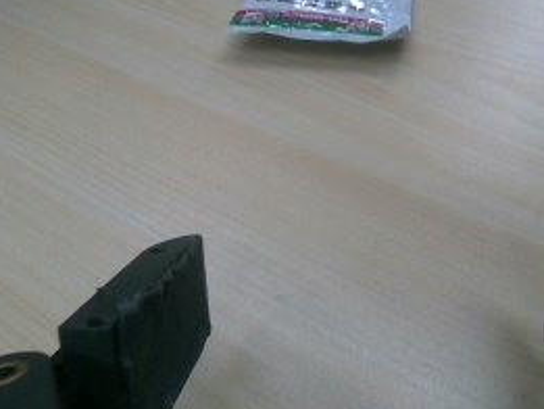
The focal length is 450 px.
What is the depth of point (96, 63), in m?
0.18
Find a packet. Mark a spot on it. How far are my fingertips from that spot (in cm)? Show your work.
Where the fingertips would meet: at (370, 253), depth ≈ 11.2 cm
Packet: at (328, 7), depth ≈ 17.5 cm
Forward = object depth - fingertip depth = 17.5 - 11.2 = 6.3 cm
Right of the fingertips ≈ -1.1 cm
Down from the fingertips ≈ -9.1 cm
Straight-line distance = √(forward² + right² + down²) = √(6.3² + (-1.1)² + (-9.1)²) = 11.1 cm
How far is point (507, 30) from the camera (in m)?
0.18
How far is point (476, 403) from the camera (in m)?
0.10
